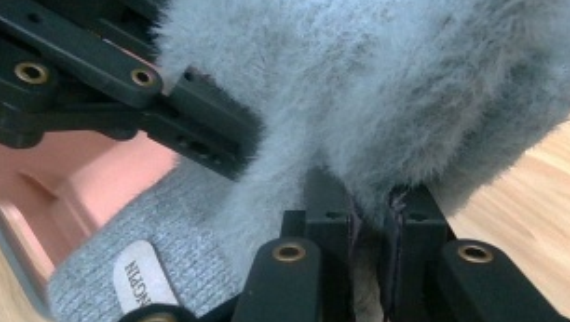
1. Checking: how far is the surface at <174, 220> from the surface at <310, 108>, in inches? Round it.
3 in.
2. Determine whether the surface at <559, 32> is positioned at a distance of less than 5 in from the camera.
Yes.
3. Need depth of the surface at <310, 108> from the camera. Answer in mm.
110 mm.
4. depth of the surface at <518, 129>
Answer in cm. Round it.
8 cm.
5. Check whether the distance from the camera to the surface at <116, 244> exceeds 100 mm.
Yes.
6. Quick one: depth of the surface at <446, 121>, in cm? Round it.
8 cm.
